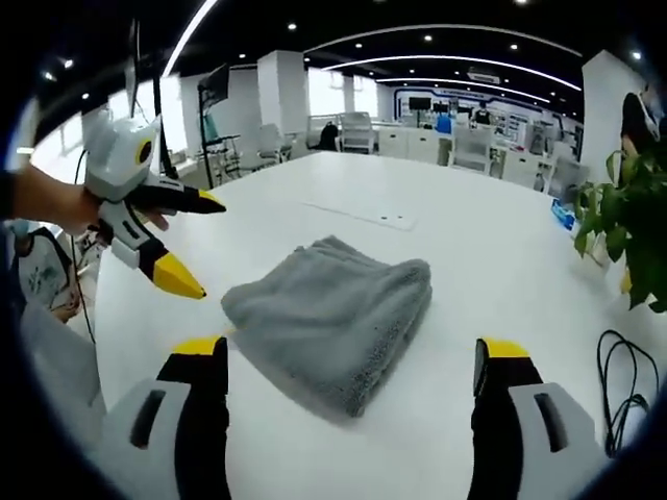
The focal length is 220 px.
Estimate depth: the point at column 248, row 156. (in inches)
~117.0 in
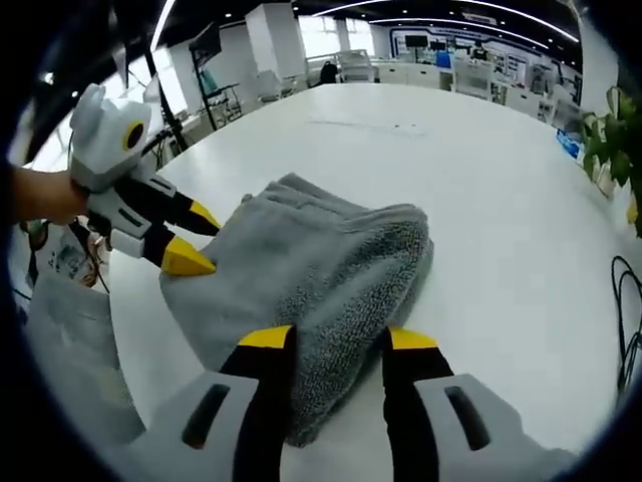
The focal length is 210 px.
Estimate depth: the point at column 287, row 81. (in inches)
~114.7 in
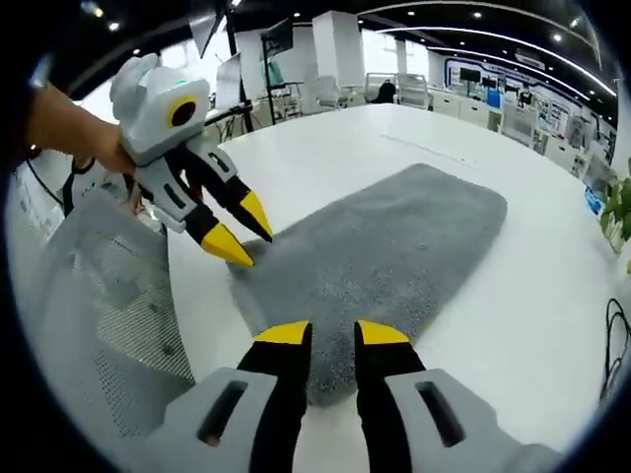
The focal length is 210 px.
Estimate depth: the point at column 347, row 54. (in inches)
~124.3 in
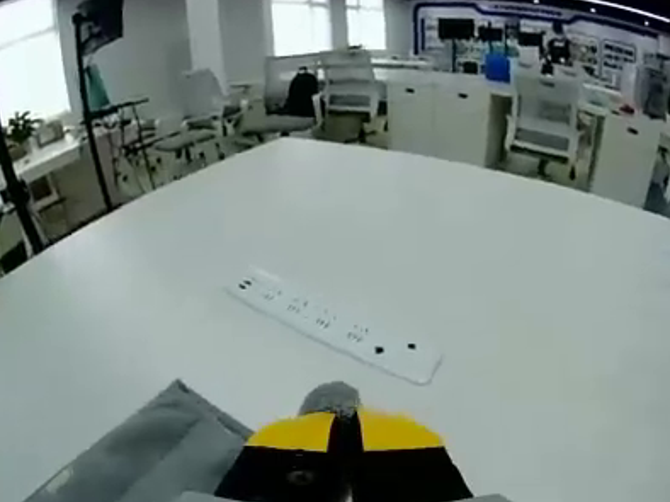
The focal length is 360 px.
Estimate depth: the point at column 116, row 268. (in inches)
~20.3 in
